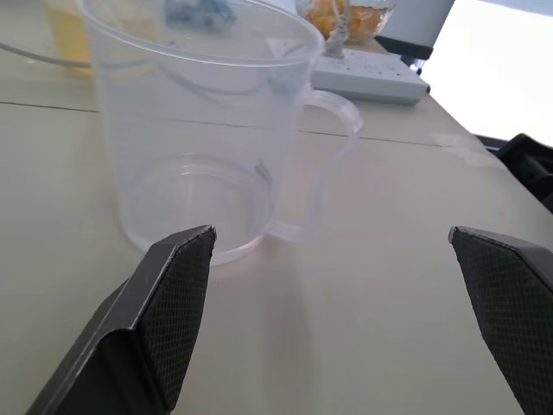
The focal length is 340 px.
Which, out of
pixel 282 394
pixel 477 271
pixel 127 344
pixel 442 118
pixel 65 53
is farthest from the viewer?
pixel 442 118

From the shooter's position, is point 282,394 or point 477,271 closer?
point 477,271

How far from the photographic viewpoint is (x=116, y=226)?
0.546 feet

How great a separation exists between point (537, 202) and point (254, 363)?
1.043 ft

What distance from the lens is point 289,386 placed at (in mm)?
131

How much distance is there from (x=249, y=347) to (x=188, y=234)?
75mm

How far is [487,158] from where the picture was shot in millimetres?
359

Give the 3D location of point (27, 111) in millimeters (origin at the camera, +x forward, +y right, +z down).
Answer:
(220, -162, -63)

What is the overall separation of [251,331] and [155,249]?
86mm

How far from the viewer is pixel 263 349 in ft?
0.458

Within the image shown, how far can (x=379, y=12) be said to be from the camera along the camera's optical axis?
0.528 m

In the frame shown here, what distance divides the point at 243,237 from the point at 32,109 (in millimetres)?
171

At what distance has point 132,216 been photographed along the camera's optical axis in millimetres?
172

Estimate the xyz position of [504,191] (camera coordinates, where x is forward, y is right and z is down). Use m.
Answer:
(0.312, 0.214, -0.015)

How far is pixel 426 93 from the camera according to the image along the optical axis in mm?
460

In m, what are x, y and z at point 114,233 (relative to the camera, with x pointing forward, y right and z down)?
(0.164, -0.077, 0.012)

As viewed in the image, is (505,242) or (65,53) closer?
(505,242)

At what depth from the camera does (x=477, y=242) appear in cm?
8.5

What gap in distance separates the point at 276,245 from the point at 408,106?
0.308m

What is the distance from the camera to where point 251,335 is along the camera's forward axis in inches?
5.64

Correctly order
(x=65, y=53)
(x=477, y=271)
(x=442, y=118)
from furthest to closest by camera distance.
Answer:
(x=442, y=118)
(x=65, y=53)
(x=477, y=271)

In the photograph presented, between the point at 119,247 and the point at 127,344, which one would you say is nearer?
the point at 127,344
